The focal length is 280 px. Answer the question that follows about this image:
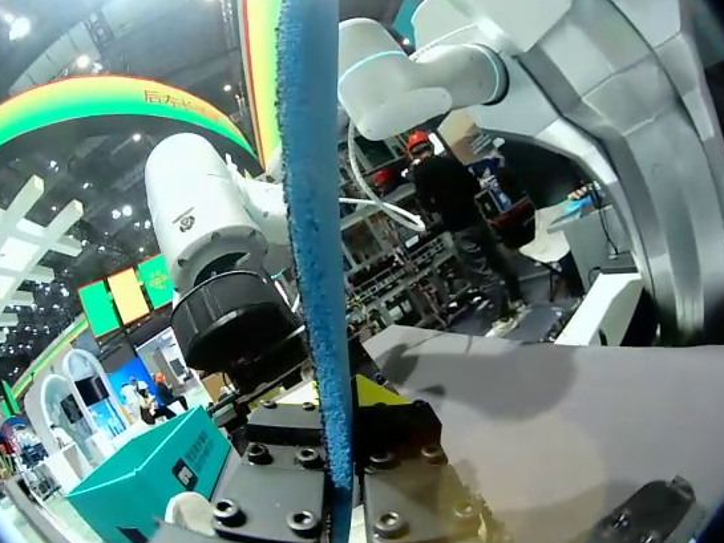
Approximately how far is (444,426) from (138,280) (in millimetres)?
7701

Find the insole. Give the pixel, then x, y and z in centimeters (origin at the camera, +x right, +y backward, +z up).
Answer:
(316, 250), at (-0.8, -4.8, 0.4)

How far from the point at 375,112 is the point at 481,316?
2.448 metres

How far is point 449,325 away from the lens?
104.71 inches

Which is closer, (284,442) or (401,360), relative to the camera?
(284,442)

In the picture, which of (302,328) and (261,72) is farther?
(261,72)

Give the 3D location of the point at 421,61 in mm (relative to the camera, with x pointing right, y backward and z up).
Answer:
(89, -322, 308)

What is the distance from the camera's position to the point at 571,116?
0.313m

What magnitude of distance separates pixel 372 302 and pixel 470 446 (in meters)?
2.174

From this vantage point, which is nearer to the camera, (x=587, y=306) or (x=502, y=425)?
(x=502, y=425)

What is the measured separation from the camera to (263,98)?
4399mm

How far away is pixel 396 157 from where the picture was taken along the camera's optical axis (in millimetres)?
2554

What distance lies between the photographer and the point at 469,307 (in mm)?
2799

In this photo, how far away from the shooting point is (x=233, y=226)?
0.669 feet

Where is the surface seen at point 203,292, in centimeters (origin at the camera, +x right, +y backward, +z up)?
(-8.4, -13.3, -1.1)

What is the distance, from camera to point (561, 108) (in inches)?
12.37

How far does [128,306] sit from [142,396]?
270.2 cm

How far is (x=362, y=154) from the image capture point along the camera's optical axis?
97.63 inches
